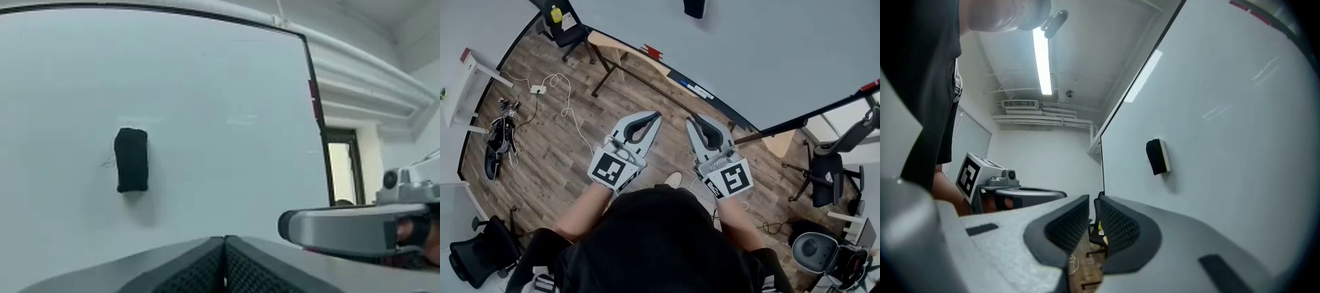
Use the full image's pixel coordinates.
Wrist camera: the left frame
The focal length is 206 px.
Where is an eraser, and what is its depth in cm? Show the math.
Pixel: (131, 158)
Endpoints: (130, 128), (130, 192)
Apparent size = 192 - 128 = 64 px
Actual size: about 11.5 cm
Distance = focal length * actual size / apparent size = 206 * 11.5 / 64 = 37.0 cm
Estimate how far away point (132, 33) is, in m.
0.449
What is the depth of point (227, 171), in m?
0.445
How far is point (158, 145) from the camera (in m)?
0.412
